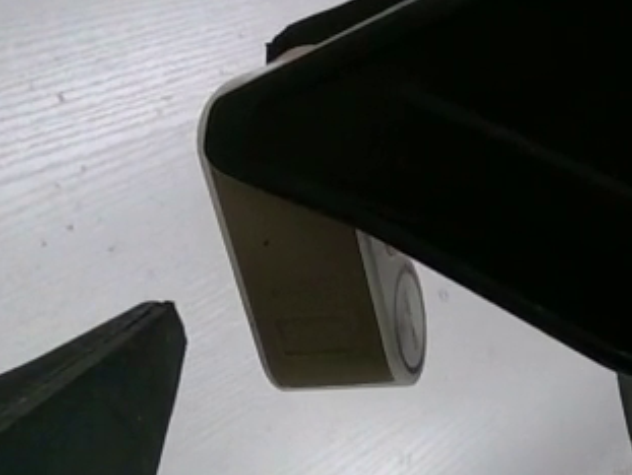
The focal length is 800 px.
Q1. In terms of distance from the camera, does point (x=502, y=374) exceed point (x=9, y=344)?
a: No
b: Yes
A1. b: Yes

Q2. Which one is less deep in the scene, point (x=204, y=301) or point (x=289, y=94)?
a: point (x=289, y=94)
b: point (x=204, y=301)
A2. a: point (x=289, y=94)

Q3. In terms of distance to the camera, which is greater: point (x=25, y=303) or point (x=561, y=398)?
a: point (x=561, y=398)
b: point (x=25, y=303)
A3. a: point (x=561, y=398)

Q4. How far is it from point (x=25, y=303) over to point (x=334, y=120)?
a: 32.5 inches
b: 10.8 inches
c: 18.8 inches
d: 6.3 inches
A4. b: 10.8 inches

